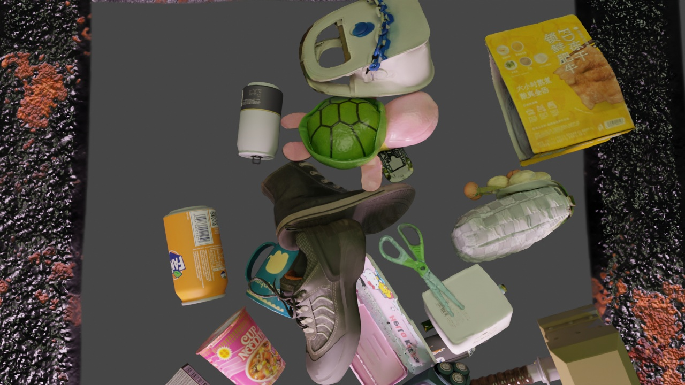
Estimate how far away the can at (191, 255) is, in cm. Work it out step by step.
Edge pixels: (188, 207), (204, 302)
Physical size ≈ 14.9 cm
Apparent size = sqrt((204 - 188)^2 + (302 - 207)^2) = 96 px
Focal length ≈ 490 px
Depth = focal length * physical size / apparent size = 490 * 14.9 / 96 = 76.1 cm
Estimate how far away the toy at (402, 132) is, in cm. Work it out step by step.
Edge pixels: (282, 149), (438, 123)
Physical size ≈ 23.7 cm
Apparent size = sqrt((438 - 282)^2 + (149 - 123)^2) = 158 px
Depth = focal length * physical size / apparent size = 490 * 23.7 / 158 = 73.5 cm
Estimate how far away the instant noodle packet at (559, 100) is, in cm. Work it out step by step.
Edge pixels: (536, 23), (577, 150)
Physical size ≈ 21.5 cm
Apparent size = sqrt((577 - 536)^2 + (150 - 23)^2) = 133 px
Depth = focal length * physical size / apparent size = 490 * 21.5 / 133 = 79.2 cm
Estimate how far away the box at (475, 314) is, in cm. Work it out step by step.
Edge pixels: (434, 328), (499, 289)
Physical size ≈ 11.7 cm
Apparent size = sqrt((499 - 434)^2 + (328 - 289)^2) = 76 px
Depth = focal length * physical size / apparent size = 490 * 11.7 / 76 = 75.4 cm
